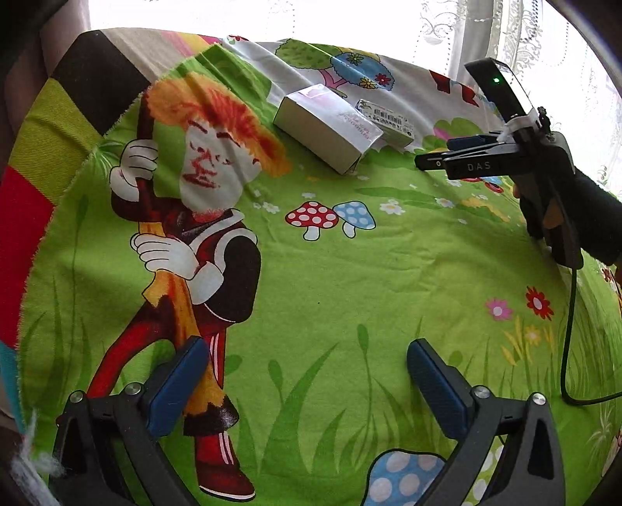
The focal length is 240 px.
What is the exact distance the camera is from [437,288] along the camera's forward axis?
0.134 metres

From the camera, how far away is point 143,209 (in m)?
0.106

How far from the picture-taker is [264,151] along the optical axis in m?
0.178

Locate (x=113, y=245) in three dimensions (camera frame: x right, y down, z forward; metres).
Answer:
(-0.099, -0.012, 0.092)

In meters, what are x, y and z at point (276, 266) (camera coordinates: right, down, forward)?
(-0.019, -0.001, 0.144)

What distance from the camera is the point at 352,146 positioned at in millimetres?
181

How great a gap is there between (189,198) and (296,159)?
11.1 centimetres

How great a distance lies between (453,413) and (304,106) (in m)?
0.227

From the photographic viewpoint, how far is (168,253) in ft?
0.372

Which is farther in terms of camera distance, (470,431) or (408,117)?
(408,117)

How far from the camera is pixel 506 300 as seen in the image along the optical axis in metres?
0.127

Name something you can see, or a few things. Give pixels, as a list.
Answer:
- cable (568, 331)

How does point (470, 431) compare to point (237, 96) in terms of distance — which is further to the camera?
point (237, 96)

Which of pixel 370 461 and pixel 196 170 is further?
pixel 196 170

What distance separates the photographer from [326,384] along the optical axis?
103 millimetres

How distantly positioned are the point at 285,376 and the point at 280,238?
0.089 m

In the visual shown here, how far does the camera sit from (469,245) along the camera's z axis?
15.8cm

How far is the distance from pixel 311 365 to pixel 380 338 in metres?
0.038
